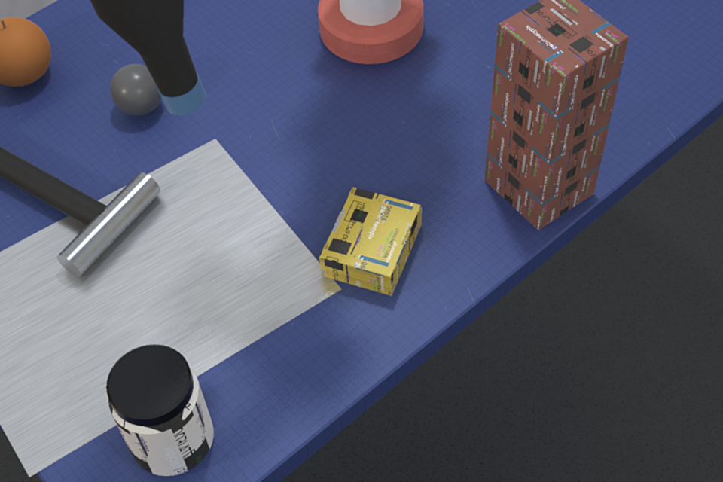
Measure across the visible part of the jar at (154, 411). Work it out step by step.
Physical span ≈ 6.5 cm
Opposite edges: (116, 424), (203, 395)
Span in pixels = √((203 − 116)² + (424 − 395)²) = 92 px
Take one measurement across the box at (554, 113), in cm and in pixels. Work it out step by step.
Physical span ≈ 10.1 cm
Opposite edges: (492, 100), (609, 126)
Span in pixels = √((609 − 492)² + (126 − 100)²) = 120 px
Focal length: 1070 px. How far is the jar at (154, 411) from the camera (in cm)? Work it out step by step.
Depth = focal length × physical span / span in pixels = 1070 × 6.5 / 92 = 75.6 cm
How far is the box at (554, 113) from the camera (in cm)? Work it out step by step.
Depth = focal length × physical span / span in pixels = 1070 × 10.1 / 120 = 90.1 cm
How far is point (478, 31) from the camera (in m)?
1.11
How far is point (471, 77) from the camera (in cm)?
107.5
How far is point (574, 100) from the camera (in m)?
0.84
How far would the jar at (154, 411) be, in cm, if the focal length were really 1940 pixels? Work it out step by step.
Depth = focal length × physical span / span in pixels = 1940 × 6.5 / 92 = 137.1 cm
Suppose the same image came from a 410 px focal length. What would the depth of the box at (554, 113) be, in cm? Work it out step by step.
Depth = focal length × physical span / span in pixels = 410 × 10.1 / 120 = 34.5 cm
